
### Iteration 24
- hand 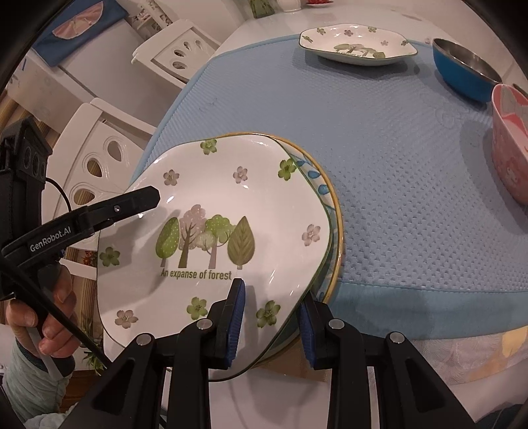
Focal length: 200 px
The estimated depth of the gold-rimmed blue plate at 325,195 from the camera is 11.3 cm.
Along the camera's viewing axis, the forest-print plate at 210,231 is 15.8 cm out.
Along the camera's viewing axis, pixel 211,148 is 16.2 cm out.
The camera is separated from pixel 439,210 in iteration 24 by 11.4 cm.

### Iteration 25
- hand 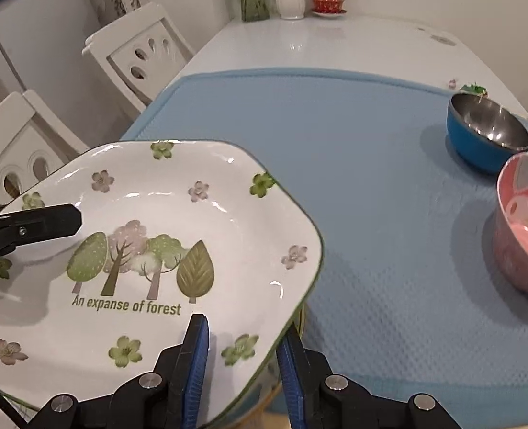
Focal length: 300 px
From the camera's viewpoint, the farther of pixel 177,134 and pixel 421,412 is pixel 177,134.
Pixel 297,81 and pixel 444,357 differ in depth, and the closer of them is pixel 444,357.
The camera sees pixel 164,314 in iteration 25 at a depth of 12.6 cm.

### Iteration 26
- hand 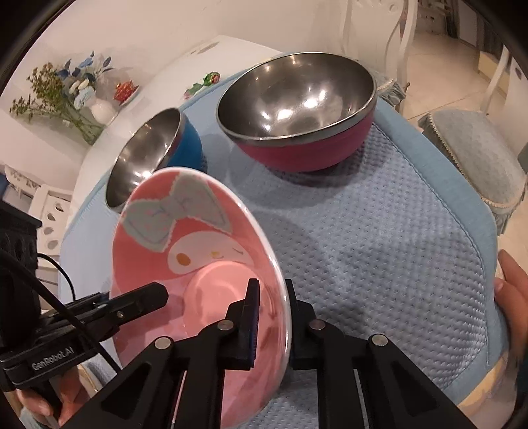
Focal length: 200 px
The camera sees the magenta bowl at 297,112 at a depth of 16.3 cm.
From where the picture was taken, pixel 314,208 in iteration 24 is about 11.0 cm away.
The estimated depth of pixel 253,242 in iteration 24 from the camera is 13.8 cm.
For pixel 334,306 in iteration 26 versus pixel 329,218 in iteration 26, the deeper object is pixel 329,218 in iteration 26.
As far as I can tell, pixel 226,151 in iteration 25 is 14.7 cm from the camera.
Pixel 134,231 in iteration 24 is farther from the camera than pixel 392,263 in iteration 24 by 4.6 cm.
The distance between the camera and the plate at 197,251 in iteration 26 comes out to 15.6 cm.
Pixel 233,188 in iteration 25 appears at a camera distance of 14.2 cm.
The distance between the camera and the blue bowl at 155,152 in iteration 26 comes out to 20.5 cm.
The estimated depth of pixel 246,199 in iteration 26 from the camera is 18.1 cm.
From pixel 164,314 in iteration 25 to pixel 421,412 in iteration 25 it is 11.3 cm.
